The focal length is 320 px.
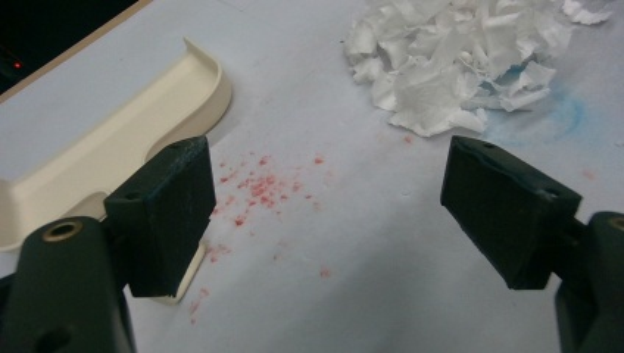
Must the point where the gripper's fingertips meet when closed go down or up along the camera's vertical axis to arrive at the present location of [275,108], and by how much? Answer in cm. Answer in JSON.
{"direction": "up", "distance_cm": 3.8}

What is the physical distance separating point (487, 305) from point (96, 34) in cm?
51.2

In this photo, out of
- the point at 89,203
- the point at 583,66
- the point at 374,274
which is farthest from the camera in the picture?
the point at 89,203

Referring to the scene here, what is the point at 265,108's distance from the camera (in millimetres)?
202

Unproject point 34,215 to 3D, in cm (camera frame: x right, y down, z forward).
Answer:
(-18.8, 2.6, 21.4)

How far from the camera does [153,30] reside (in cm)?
32.2

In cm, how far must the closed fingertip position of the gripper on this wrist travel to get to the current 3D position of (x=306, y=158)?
6.3

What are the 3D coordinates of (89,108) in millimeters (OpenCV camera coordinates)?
(-193, -59, 273)

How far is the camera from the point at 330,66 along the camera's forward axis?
8.05 inches

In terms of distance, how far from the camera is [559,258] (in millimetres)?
71

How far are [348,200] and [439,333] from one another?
6.4cm

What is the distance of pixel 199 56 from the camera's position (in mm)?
243

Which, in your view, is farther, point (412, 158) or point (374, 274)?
point (412, 158)

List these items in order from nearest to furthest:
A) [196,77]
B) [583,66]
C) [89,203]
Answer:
[583,66] → [89,203] → [196,77]

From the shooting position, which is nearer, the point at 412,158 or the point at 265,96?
the point at 412,158

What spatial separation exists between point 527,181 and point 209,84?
213 millimetres

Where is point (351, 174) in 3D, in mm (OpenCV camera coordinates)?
(19, -1, 156)

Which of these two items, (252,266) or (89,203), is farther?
(89,203)

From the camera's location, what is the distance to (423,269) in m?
0.12

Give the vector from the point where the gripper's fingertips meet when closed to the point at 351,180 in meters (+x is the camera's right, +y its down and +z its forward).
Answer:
(0.014, 0.006, 0.047)

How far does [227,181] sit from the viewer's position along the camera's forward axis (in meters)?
0.18

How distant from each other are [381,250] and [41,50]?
1.96 meters

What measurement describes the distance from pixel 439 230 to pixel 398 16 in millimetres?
145

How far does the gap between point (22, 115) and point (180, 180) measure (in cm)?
33.6

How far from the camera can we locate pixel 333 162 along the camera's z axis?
0.16 m

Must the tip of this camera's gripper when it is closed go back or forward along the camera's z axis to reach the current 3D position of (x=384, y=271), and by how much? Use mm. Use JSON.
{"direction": "forward", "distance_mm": 19}

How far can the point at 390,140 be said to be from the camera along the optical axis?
0.16 metres
